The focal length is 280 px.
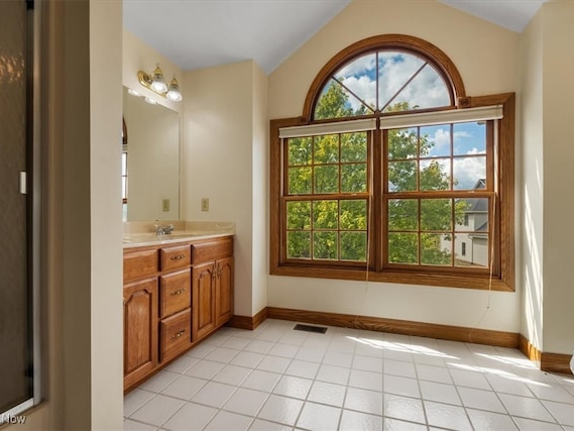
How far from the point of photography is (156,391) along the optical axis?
168cm

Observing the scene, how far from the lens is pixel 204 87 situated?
275 cm

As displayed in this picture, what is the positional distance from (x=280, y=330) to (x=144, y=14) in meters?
2.74

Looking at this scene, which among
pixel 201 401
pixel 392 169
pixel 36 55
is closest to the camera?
pixel 36 55

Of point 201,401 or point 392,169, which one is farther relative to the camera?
point 392,169

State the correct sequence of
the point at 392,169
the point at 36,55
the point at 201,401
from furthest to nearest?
the point at 392,169, the point at 201,401, the point at 36,55

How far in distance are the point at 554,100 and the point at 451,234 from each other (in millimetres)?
1142

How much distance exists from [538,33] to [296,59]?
1.88m

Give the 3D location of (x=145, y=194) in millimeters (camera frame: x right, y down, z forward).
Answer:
(-1200, -181, 2432)

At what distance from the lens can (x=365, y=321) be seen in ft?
8.33

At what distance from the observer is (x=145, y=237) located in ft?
6.79

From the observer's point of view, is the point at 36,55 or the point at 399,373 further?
the point at 399,373

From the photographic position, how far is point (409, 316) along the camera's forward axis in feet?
7.96

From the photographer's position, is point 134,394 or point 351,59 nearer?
point 134,394

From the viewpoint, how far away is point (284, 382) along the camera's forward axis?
1751mm

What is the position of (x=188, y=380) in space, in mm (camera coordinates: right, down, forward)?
(-617, 1030, 1784)

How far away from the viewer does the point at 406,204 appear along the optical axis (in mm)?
2503

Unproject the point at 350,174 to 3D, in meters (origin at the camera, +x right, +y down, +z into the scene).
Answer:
(0.60, -0.39, 2.66)

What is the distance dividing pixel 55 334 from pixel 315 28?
2.94 meters

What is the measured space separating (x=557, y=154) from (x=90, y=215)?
2.68m

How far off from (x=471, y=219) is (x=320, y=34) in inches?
85.8

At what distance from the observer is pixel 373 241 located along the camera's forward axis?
256 cm

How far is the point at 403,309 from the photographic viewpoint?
2.44 m
